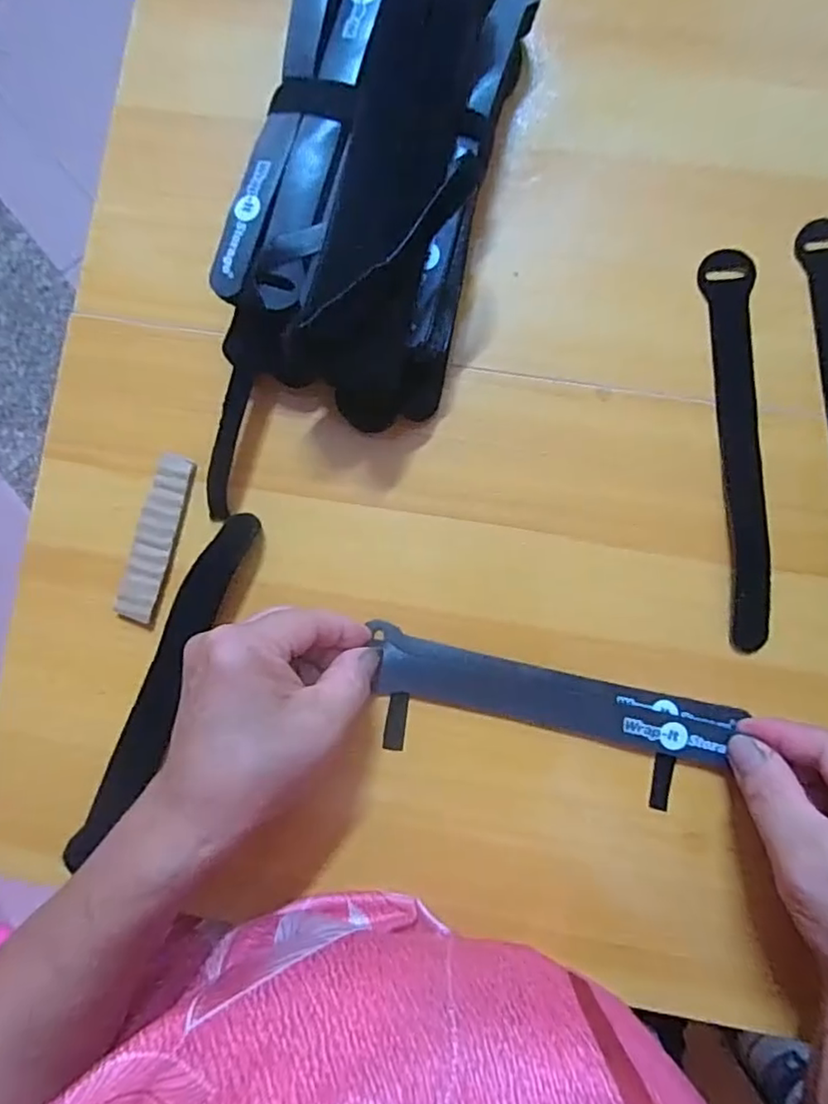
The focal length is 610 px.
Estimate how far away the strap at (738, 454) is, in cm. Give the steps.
Opposite edges: (725, 249), (746, 653)
Real size ≈ 20.0 cm
Size in the image = √((746 − 725)² + (653 − 249)²) = 405 px
Depth = focal length × real size / size in the image = 610 × 20.0 / 405 = 30.1 cm
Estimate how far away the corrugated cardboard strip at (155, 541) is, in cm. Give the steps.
Opposite edges: (179, 455), (131, 623)
Real size ≈ 9.0 cm
Size in the image = √((179 − 131)² + (623 − 455)²) = 175 px
Depth = focal length × real size / size in the image = 610 × 9.0 / 175 = 31.4 cm
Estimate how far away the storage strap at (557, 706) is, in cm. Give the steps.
Opposite edges: (378, 659), (726, 743)
Real size ≈ 17.7 cm
Size in the image = √((726 − 378)² + (743 − 659)²) = 358 px
Depth = focal length × real size / size in the image = 610 × 17.7 / 358 = 30.2 cm
